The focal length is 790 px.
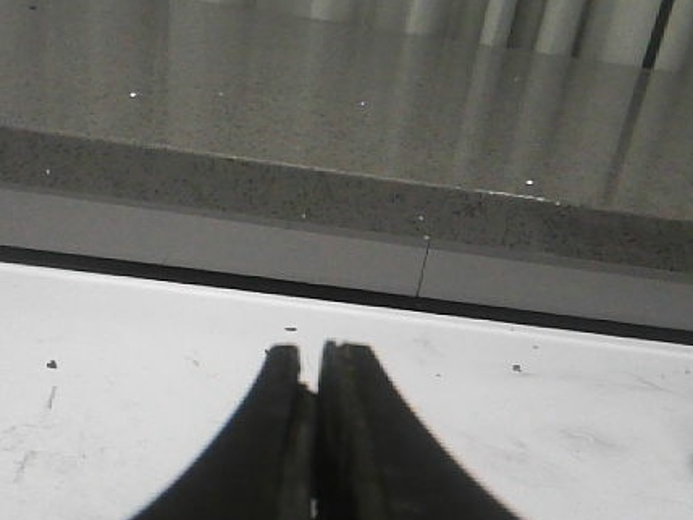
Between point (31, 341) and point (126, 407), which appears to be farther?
point (31, 341)

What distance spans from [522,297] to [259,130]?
0.731 ft

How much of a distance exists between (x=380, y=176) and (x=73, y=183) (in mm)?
199

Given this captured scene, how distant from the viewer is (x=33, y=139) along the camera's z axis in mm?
493

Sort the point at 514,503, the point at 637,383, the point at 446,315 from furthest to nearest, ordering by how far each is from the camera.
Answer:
the point at 446,315 > the point at 637,383 > the point at 514,503

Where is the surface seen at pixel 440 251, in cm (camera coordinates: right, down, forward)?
(6.4, -0.6, 54.6)

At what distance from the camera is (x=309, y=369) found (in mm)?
472

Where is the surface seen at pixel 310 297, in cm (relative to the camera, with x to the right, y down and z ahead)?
(-2.5, 2.7, 56.0)

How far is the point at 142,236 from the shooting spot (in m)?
0.530

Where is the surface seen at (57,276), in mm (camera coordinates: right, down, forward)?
(-190, 11, 518)

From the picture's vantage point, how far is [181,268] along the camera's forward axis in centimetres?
54.4

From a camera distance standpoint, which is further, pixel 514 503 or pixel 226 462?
pixel 514 503

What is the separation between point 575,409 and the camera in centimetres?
47.8

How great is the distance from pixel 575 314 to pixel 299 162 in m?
0.226

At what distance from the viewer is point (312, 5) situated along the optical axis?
3.581 feet

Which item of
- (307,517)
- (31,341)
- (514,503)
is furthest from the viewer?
(31,341)

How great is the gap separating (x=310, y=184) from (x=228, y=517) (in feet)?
1.469

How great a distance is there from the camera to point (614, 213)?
0.528 m

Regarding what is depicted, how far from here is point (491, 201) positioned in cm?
52.3

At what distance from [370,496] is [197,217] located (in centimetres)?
46.0

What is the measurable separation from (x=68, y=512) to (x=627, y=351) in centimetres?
38.0

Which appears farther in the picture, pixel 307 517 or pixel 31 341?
pixel 31 341

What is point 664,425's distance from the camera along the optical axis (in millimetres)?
479
